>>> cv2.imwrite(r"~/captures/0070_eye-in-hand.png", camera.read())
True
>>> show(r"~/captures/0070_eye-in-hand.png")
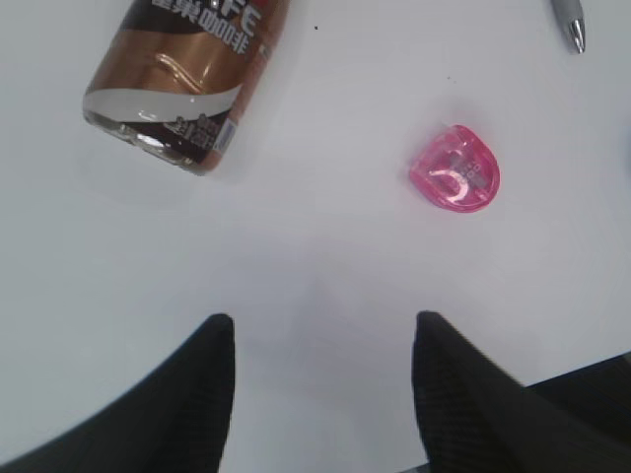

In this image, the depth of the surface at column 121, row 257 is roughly 0.243 meters.
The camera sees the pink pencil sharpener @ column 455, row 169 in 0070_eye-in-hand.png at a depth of 0.240 meters.
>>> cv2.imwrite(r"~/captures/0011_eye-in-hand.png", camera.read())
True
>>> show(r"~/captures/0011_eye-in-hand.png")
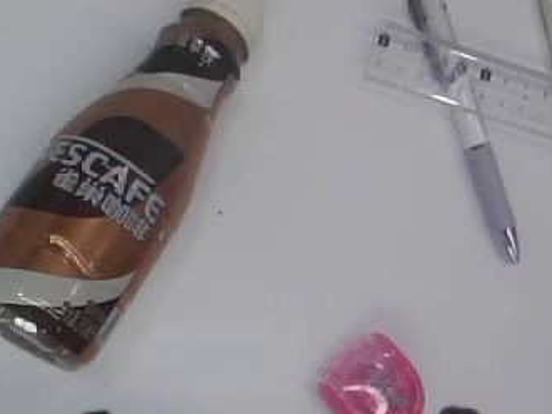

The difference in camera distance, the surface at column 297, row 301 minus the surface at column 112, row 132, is 0.057 meters.
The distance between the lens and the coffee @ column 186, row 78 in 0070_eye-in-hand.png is 0.179 meters.
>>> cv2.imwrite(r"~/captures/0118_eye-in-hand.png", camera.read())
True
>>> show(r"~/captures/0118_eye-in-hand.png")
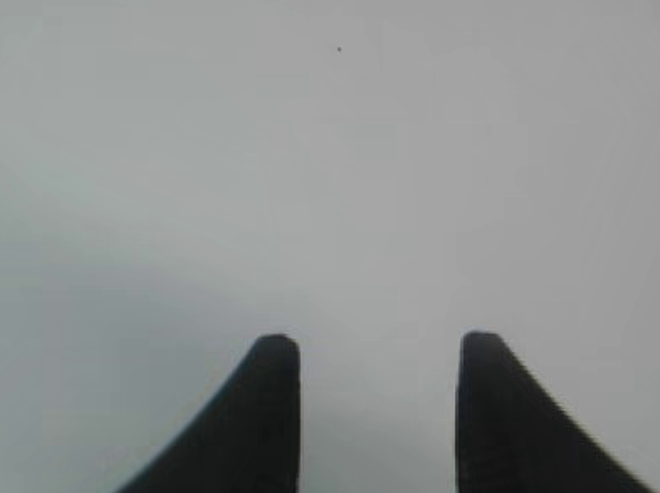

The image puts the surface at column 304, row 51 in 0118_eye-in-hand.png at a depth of 0.331 meters.
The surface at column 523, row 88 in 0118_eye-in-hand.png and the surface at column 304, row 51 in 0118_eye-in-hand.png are 0.096 meters apart.
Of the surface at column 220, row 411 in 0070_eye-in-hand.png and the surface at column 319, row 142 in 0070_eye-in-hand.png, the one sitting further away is the surface at column 319, row 142 in 0070_eye-in-hand.png.
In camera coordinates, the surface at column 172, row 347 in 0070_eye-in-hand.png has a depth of 0.252 meters.
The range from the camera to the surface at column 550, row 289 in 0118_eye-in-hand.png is 0.348 meters.
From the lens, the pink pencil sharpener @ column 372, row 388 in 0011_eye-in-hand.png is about 0.336 meters away.
